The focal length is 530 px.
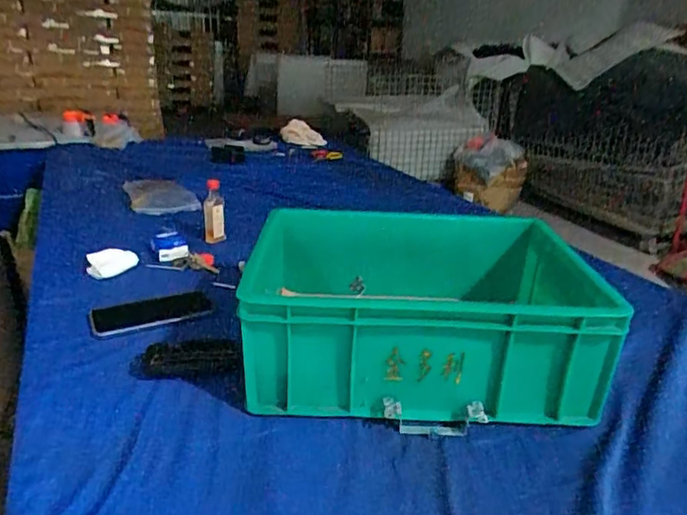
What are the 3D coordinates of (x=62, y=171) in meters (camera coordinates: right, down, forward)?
(-0.718, -0.219, 1.358)

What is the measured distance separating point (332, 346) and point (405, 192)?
1.282 m

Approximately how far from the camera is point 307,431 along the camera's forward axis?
0.556 m

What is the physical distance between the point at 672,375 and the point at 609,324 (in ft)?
0.711

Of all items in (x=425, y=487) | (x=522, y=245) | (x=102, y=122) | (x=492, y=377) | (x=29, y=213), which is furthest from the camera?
(x=102, y=122)

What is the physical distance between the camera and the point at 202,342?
651 mm

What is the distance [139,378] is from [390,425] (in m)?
0.297

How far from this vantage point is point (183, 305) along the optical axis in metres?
0.783

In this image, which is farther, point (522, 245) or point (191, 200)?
point (191, 200)

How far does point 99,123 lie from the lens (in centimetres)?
163.6

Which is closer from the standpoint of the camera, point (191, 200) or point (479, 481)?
point (479, 481)

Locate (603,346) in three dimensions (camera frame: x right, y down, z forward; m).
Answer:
(0.271, 0.093, 0.555)

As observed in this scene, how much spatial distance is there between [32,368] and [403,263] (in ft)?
1.741

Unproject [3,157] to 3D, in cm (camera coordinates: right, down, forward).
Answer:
(-99.9, -29.4, 156.0)

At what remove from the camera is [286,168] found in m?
1.600

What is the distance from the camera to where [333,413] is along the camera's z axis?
0.579 meters

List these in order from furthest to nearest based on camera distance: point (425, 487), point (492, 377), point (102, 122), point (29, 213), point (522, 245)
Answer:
point (102, 122)
point (29, 213)
point (522, 245)
point (492, 377)
point (425, 487)

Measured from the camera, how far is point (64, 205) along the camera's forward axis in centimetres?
130.1

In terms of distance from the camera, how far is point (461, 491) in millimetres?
502

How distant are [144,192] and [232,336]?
24.50 inches

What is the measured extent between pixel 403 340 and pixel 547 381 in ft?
0.545

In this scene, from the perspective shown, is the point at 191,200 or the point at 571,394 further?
the point at 191,200

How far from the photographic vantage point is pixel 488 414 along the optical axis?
57.4cm
